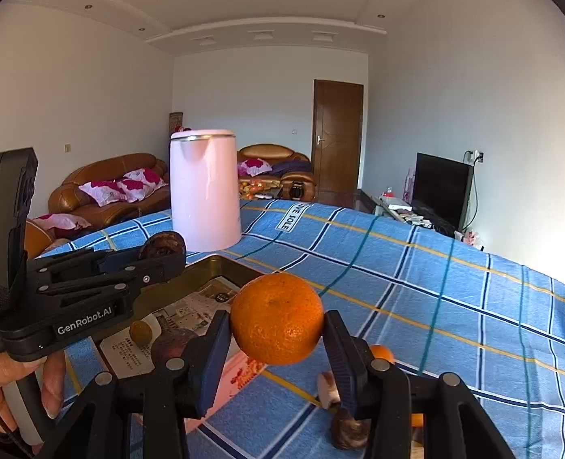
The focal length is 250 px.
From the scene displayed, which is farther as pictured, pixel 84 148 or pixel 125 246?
pixel 84 148

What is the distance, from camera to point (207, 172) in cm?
39.6

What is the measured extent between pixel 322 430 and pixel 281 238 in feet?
1.182

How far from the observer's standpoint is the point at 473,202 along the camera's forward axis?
4.271 feet

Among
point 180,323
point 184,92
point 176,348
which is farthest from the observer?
point 184,92

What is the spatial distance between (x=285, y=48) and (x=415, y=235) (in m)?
4.551

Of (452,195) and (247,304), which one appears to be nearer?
(247,304)

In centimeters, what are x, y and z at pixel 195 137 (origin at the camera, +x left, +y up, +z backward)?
(13.9, 15.1, -36.8)

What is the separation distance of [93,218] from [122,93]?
2.281 m

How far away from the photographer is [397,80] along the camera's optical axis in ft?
8.249

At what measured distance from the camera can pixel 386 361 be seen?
72 mm

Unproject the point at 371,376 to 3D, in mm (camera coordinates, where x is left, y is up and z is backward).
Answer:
(-30, -47, -67)

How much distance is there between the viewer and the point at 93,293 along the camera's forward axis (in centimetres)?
10.3

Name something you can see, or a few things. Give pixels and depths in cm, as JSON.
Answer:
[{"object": "tin", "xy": [232, 267], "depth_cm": 31.5}, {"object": "dark fruit", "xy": [347, 429], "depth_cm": 12.9}]

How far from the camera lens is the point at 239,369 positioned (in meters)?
0.173

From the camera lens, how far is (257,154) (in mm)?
3814

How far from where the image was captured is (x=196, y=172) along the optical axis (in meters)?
0.390

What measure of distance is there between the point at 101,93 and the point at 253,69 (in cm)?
256.5
